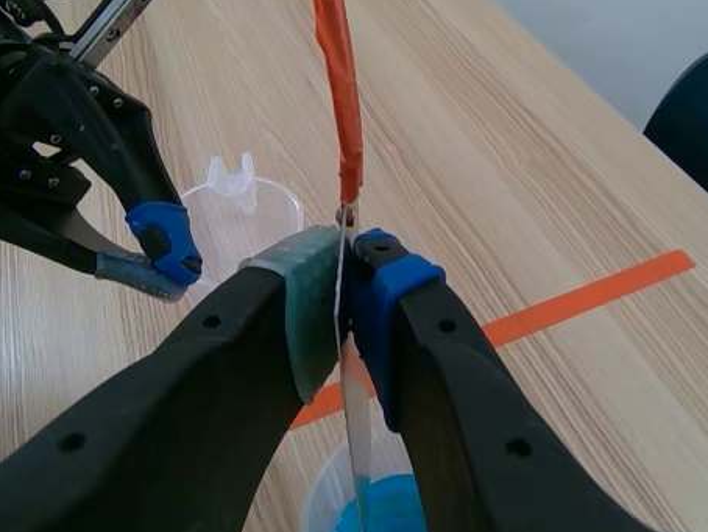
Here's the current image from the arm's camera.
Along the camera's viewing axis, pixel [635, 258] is 17.9 in out.
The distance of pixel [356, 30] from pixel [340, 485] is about 21.3 in.
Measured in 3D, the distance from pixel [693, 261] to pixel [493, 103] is 9.6 in.
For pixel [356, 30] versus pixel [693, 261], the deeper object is pixel [356, 30].
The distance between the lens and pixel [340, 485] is 11.8 in.
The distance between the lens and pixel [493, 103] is 23.1 in.
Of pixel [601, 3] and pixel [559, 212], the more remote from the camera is pixel [601, 3].
